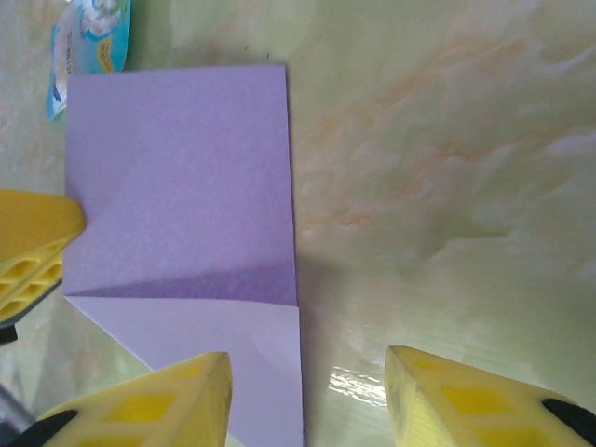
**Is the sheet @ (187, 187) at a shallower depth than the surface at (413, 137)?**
nope

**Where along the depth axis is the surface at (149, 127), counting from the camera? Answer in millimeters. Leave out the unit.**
166

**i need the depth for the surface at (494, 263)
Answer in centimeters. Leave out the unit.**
11.7

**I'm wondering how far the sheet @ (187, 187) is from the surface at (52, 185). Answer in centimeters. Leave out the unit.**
26.7

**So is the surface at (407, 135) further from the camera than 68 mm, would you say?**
yep

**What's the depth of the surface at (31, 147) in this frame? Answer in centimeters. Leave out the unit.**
38.4

